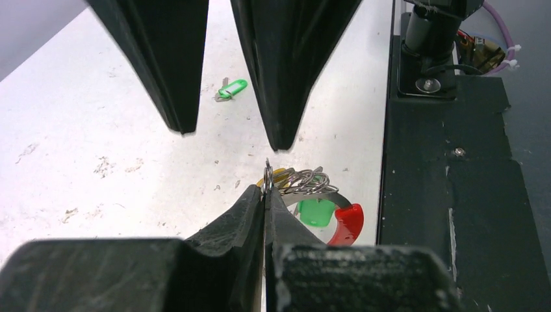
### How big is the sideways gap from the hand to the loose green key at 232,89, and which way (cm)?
Left by 6.1 cm

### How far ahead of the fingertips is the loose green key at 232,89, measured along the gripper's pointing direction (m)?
0.266 m

